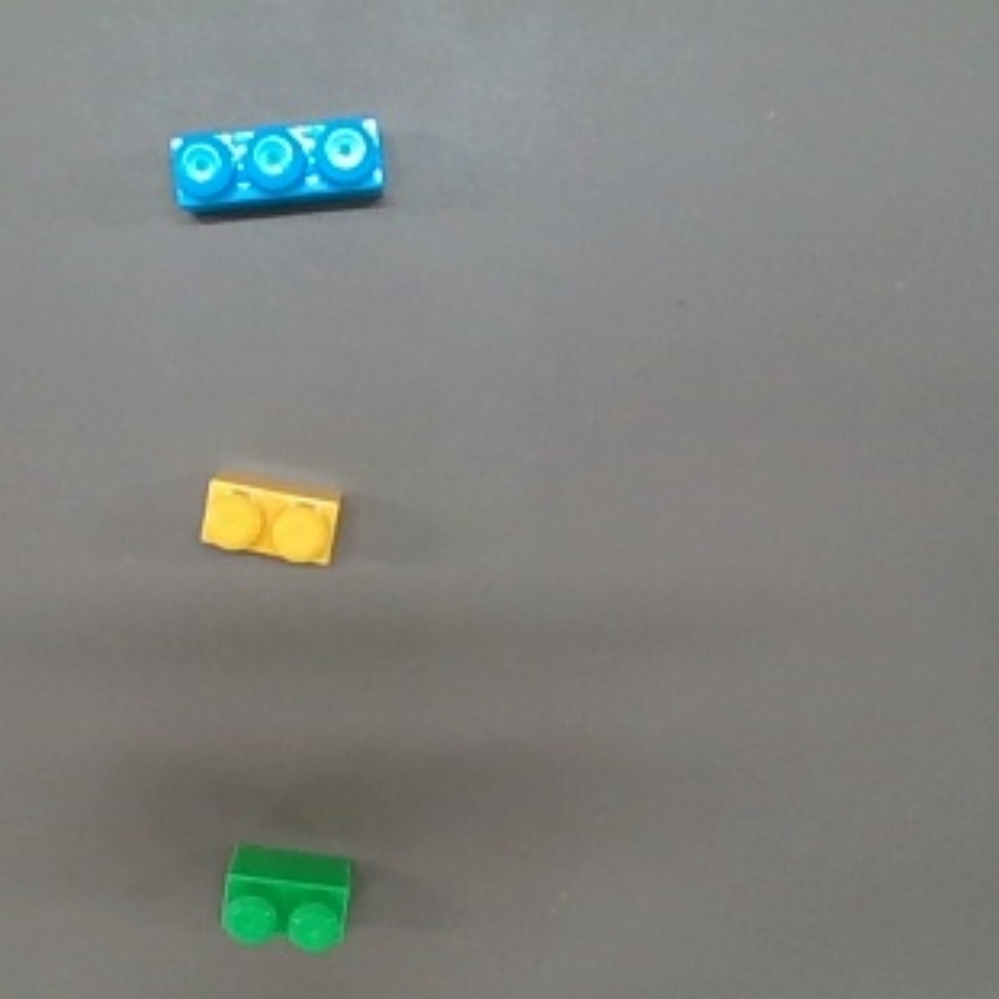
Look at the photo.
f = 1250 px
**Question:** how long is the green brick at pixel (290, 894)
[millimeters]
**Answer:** around 62 millimeters

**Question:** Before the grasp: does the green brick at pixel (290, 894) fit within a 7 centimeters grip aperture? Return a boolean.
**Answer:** true

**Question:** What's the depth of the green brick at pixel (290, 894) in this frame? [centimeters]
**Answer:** around 62.8 centimeters

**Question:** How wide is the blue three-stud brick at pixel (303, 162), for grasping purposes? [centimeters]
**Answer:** around 3.5 centimeters

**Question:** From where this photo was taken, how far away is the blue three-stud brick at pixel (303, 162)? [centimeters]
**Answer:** around 55.4 centimeters

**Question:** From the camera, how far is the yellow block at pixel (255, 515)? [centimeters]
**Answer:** around 59.2 centimeters

